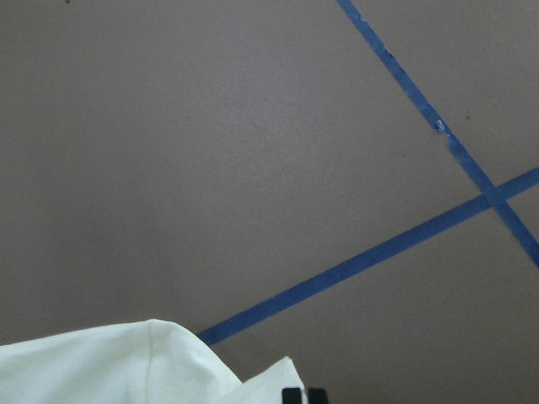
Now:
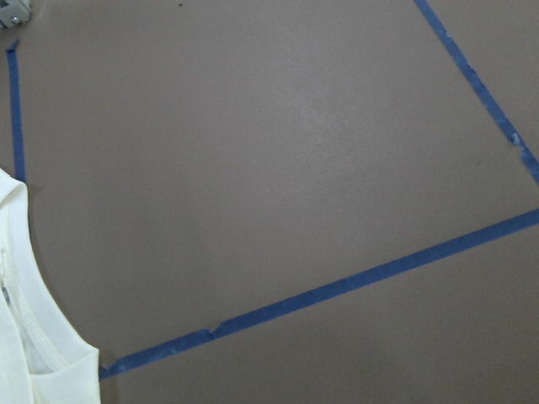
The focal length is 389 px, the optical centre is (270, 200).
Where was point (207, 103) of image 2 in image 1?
[100, 111]
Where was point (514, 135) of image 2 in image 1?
[438, 121]
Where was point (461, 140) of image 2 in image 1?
[384, 132]
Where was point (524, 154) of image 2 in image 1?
[450, 141]
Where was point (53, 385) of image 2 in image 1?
out of view
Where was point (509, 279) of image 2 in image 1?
[446, 281]
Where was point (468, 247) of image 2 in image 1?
[399, 250]
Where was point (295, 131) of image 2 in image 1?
[202, 135]
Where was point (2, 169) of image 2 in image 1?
out of view
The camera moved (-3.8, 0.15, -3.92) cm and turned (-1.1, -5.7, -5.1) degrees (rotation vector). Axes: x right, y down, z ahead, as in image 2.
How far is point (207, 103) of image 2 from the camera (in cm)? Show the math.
Same point in image 1: (100, 111)
Lens distortion: small
Without the rotation = (100, 111) rotated by (1.1, 5.7, 5.1) degrees = (152, 94)
Parallax in x = 152 − 207 = -55 px
Pixels from centre = 152 − 270 = -118 px
Depth = (focal length × move right − pixels from centre × move ahead) ÷ parallax = (389 × (-3.8) − (-118) × (-3.92)) ÷ (-55) = (-1478.2 − 462.56) ÷ (-55) = -1940.76 ÷ (-55) = 35.3 cm
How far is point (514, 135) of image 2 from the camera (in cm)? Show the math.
Same point in image 1: (438, 121)
Lens distortion: small
Without the rotation = (438, 121) rotated by (1.1, 5.7, 5.1) degrees = (494, 127)
Parallax in x = 494 − 514 = -20 px
Pixels from centre = 494 − 270 = 224 px
Depth = (focal length × move right − pixels from centre × move ahead) ÷ parallax = (389 × (-3.8) − 224 × (-3.92)) ÷ (-20) = (-1478.2 − (-878.08)) ÷ (-20) = -600.12 ÷ (-20) = 30.0 cm
